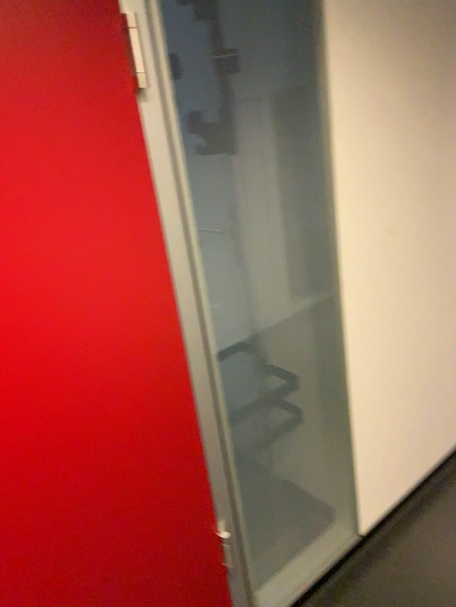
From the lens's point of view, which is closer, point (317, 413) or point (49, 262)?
point (49, 262)

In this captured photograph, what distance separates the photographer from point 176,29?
5.61 feet

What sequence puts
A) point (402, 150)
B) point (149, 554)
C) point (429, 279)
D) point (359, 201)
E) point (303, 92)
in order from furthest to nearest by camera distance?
point (429, 279) → point (402, 150) → point (359, 201) → point (303, 92) → point (149, 554)

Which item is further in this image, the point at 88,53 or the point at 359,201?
the point at 359,201

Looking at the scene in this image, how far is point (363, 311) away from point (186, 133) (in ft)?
2.69

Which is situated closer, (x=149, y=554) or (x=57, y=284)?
(x=57, y=284)

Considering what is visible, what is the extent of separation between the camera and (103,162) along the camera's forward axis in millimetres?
908

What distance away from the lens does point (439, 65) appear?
5.19 feet

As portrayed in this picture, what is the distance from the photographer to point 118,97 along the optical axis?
907 millimetres

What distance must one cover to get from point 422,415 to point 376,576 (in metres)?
0.59

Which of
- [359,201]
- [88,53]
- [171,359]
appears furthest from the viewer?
[359,201]

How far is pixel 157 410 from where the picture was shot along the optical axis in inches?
42.4

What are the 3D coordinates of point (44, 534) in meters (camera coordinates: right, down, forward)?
(-0.34, 0.43, 0.97)

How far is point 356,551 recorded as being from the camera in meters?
1.74

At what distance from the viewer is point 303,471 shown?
61.0 inches

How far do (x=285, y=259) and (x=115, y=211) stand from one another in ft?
2.53

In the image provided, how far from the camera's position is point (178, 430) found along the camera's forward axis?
3.70 feet

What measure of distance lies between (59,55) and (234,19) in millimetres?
768

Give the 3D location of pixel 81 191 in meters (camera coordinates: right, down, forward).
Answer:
(-0.25, -0.19, 0.89)

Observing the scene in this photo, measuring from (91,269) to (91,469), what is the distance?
393 mm

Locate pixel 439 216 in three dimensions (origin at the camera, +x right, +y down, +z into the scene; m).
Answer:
(0.72, -0.30, 1.75)

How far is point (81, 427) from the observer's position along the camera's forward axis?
982 millimetres

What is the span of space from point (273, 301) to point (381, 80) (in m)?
0.72
